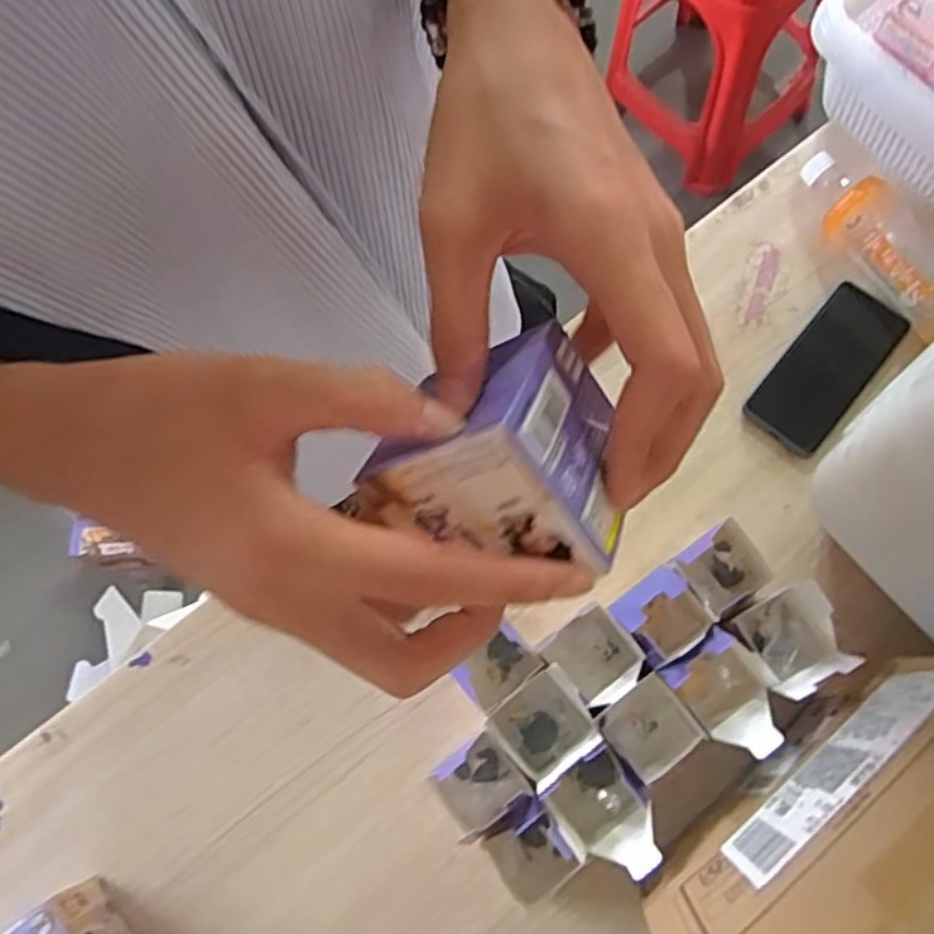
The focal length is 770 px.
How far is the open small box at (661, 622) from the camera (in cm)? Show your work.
Edges: (636, 583), (690, 650)
Real size ≈ 6.6 cm
Size in pixels = √((690 - 636)² + (650 - 583)²) = 86 px
Distance = focal length × real size / size in pixels = 770 × 6.6 / 86 = 59.1 cm
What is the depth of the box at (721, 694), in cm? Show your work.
Edges: (694, 650), (777, 749)
Real size ≈ 9.8 cm
Size in pixels = √((777 - 694)² + (749 - 650)²) = 129 px
Distance = focal length × real size / size in pixels = 770 × 9.8 / 129 = 58.5 cm
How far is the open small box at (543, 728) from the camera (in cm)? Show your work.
Edges: (513, 691), (573, 764)
Real size ≈ 7.2 cm
Size in pixels = √((573 - 513)² + (764 - 691)²) = 94 px
Distance = focal length × real size / size in pixels = 770 × 7.2 / 94 = 59.0 cm
